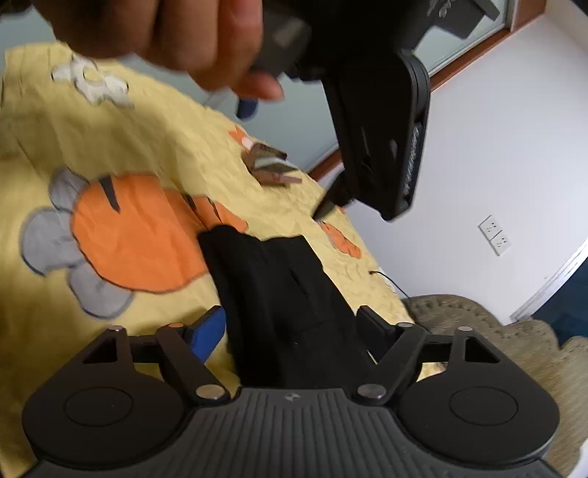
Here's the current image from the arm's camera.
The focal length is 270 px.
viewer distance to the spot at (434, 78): 115.0 cm
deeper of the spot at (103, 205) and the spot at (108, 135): the spot at (108, 135)
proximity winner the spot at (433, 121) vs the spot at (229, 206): the spot at (229, 206)
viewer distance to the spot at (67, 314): 8.2 cm
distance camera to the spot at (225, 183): 28.8 cm
